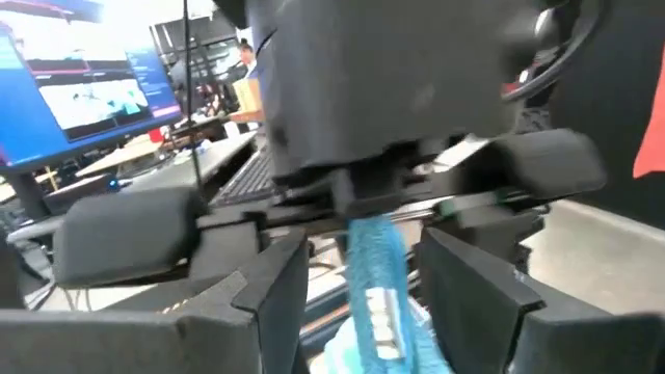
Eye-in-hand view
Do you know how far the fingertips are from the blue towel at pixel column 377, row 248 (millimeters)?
4

